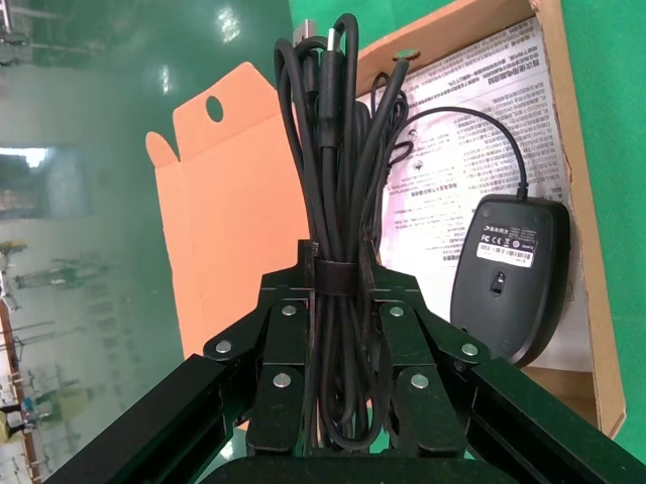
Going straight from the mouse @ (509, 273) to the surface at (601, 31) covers 13.6 cm.
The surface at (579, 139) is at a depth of 24.0 cm.
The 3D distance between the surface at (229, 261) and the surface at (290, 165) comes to 12.3 cm.
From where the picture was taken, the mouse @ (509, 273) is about 26.2 cm away.
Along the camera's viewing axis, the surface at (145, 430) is 8.1 cm out.
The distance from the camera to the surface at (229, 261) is 42.2 cm.
